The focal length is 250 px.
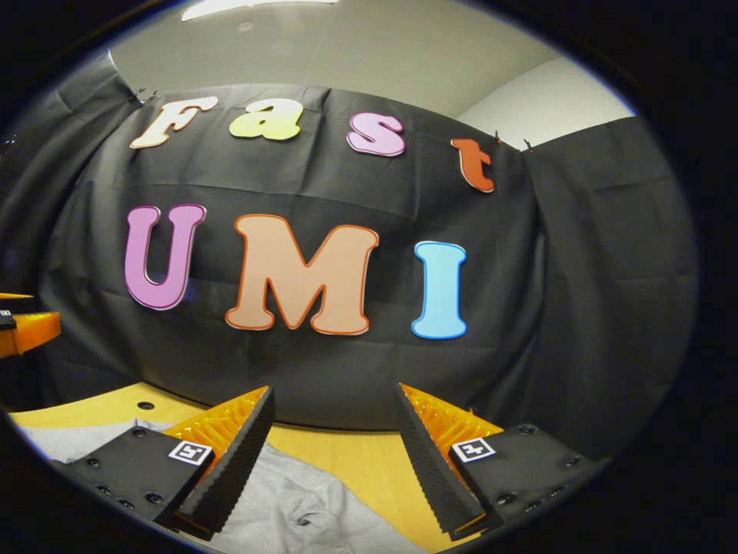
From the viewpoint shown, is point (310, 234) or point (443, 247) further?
point (443, 247)

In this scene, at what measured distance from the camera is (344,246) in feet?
2.111

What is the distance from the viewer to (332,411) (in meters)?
0.578

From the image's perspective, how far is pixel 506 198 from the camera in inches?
33.75

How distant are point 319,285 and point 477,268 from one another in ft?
1.641

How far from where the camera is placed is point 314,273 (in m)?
0.611

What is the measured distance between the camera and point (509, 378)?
2.237 ft

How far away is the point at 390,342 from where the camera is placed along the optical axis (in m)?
0.638

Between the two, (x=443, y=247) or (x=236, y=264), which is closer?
(x=236, y=264)

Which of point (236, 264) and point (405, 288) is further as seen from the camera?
point (405, 288)

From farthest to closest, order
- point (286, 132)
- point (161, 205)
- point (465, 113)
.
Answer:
point (465, 113)
point (286, 132)
point (161, 205)

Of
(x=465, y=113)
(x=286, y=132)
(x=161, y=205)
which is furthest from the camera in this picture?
(x=465, y=113)

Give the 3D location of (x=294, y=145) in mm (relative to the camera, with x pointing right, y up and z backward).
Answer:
(-215, 469, -641)

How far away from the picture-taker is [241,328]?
1.808ft

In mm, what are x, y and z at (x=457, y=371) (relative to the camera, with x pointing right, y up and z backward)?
(269, -308, -650)

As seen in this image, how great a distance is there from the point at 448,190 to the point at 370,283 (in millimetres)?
468

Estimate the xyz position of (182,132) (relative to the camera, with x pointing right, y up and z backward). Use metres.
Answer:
(-0.547, 0.525, -0.468)

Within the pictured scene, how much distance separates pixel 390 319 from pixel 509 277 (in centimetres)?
46.4

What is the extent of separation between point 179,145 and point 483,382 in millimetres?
1259

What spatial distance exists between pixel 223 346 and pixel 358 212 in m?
0.555

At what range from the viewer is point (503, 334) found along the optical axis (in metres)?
0.711

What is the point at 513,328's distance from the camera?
72.6cm

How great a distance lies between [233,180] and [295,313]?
1.513 feet
